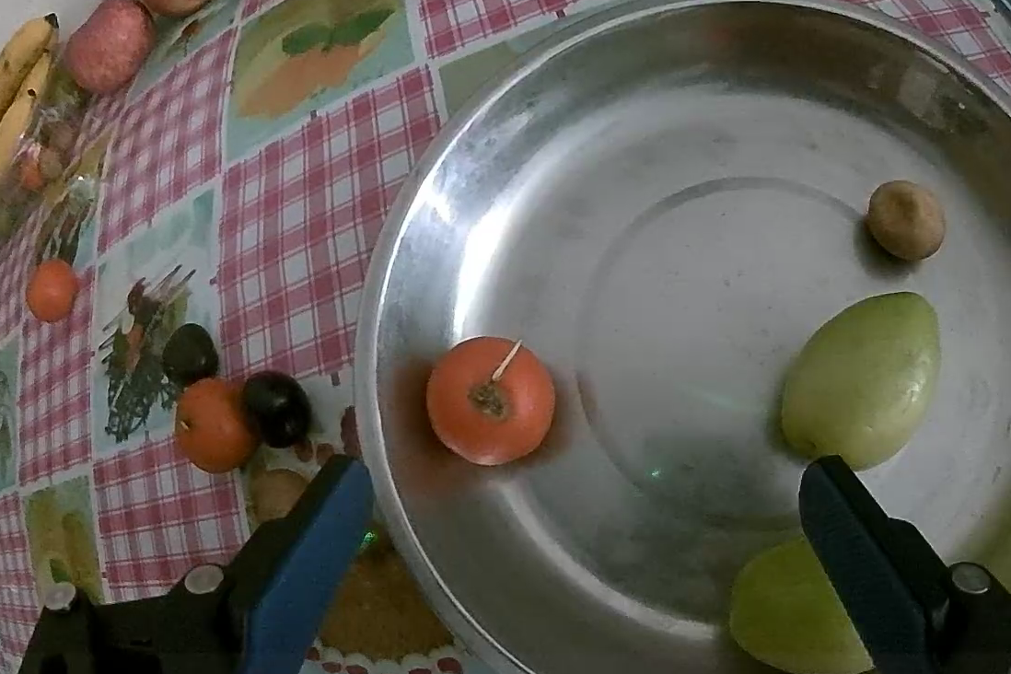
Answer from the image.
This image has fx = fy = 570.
how wide would u say the orange fruit at (490, 394) is
Use millimeters. Format: JSON
Answer:
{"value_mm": 35}
